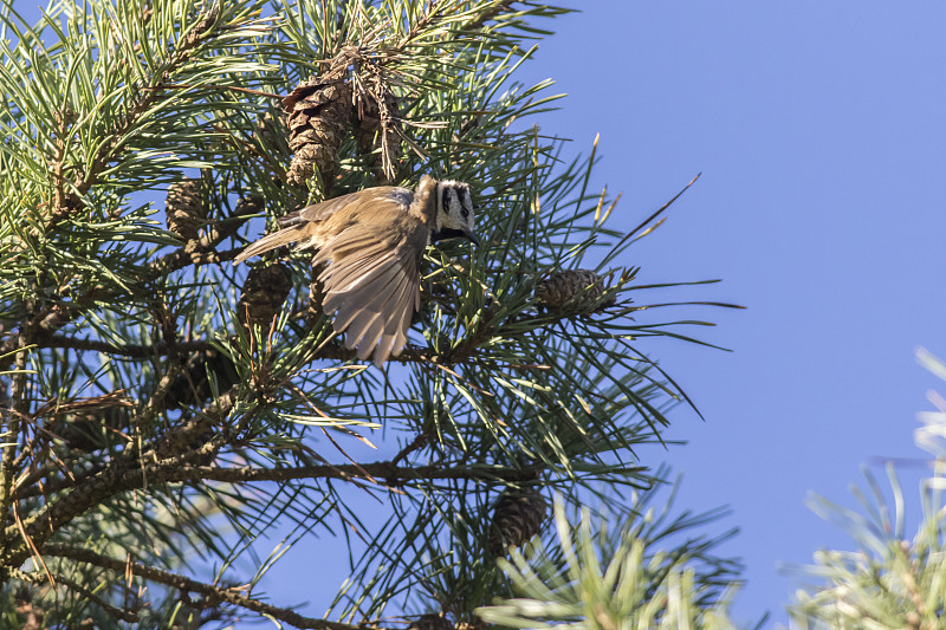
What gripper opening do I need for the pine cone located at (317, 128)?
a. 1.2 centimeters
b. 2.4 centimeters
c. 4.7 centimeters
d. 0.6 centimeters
b.
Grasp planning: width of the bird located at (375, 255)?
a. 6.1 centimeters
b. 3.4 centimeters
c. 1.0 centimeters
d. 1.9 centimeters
a.
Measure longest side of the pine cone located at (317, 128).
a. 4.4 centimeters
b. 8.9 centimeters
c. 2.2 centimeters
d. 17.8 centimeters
a.
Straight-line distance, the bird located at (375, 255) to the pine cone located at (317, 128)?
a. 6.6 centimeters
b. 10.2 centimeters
a.
